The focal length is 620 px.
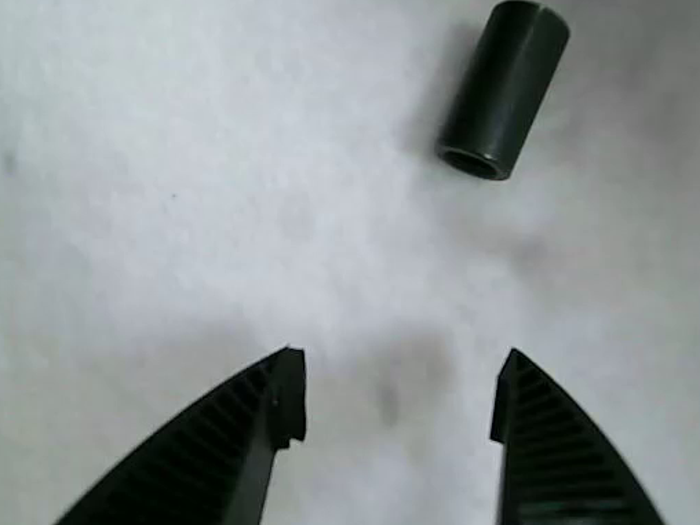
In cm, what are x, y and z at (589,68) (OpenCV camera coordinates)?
(5.6, -4.5, 14.9)

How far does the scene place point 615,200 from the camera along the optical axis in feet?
0.471

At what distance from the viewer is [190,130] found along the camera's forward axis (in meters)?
0.160

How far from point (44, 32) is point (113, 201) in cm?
5.3

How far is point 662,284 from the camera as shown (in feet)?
0.458

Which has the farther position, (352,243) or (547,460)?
(352,243)

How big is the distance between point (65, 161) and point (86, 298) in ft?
0.121

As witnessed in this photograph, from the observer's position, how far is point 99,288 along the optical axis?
0.157 m

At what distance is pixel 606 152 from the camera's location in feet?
0.477

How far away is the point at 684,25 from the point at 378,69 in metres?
0.071

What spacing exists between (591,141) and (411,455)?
0.083 m

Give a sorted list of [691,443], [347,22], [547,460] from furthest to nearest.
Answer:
[347,22] > [691,443] > [547,460]

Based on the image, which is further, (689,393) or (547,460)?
(689,393)

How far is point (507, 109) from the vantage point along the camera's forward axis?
132 mm

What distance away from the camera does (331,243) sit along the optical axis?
15.1cm

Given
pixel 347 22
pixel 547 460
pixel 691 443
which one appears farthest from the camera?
pixel 347 22

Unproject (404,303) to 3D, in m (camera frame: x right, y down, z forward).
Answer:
(0.013, 0.010, 0.146)

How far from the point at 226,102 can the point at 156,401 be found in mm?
77

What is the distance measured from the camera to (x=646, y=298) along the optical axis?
0.140 meters

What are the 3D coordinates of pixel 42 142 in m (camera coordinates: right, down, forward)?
(-0.082, -0.032, 0.165)

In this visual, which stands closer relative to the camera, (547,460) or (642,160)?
(547,460)

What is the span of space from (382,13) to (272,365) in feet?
0.303

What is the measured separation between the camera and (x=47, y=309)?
15.8 cm
